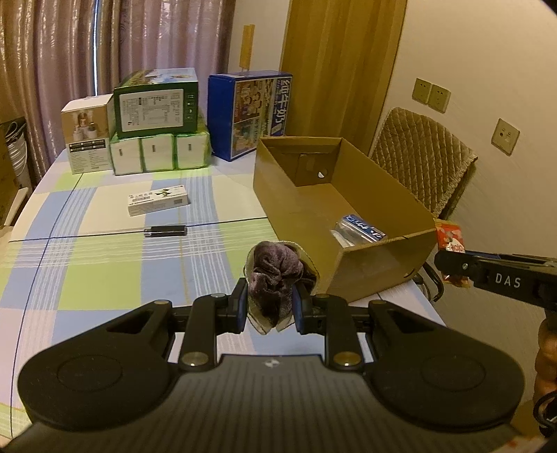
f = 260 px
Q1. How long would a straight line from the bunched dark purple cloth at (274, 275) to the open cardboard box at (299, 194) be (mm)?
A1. approximately 231 mm

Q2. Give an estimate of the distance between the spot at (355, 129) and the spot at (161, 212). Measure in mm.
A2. approximately 866 mm

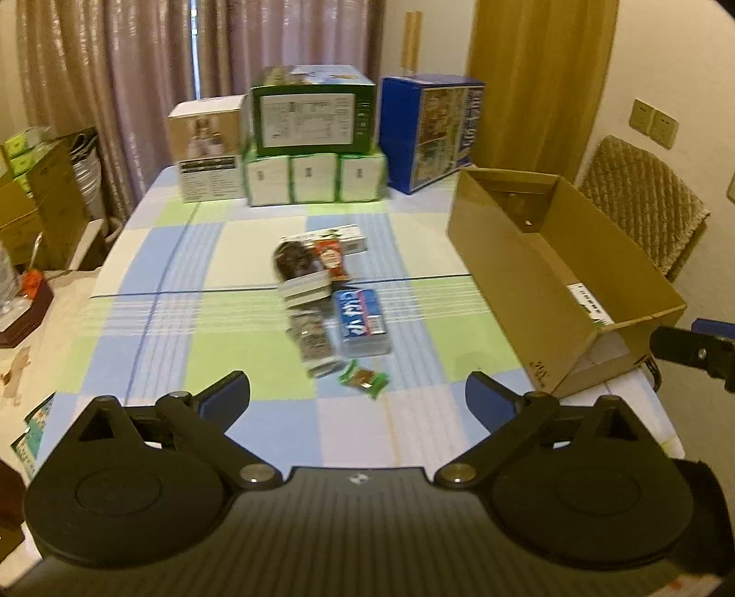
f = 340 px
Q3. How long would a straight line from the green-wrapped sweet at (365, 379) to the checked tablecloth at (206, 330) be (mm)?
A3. approximately 204 mm

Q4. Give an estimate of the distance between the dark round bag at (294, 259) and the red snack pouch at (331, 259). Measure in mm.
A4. approximately 56 mm

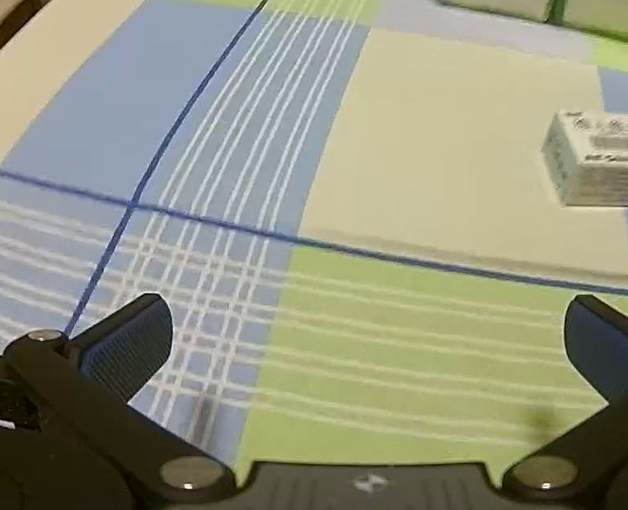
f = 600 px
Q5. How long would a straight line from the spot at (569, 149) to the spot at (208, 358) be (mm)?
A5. approximately 175 mm

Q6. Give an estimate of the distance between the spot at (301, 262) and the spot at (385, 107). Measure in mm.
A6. approximately 107 mm

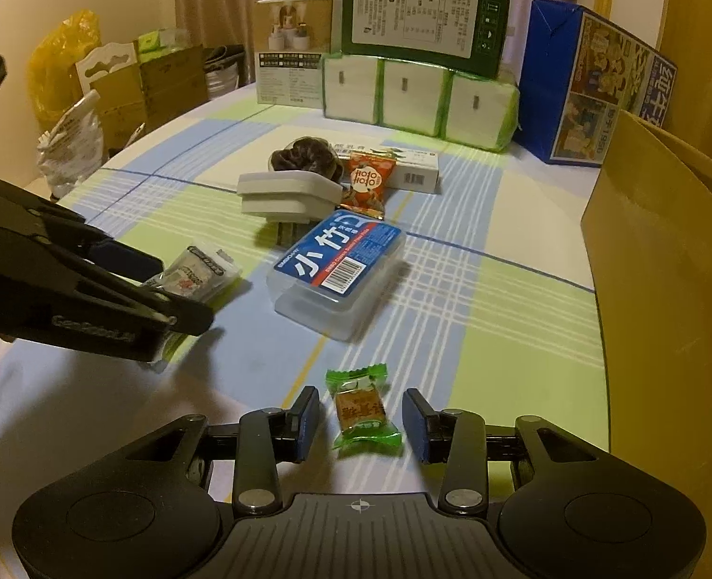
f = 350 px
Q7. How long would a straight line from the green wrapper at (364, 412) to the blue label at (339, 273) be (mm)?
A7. approximately 77 mm

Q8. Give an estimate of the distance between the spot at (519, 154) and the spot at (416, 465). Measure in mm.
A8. approximately 413 mm

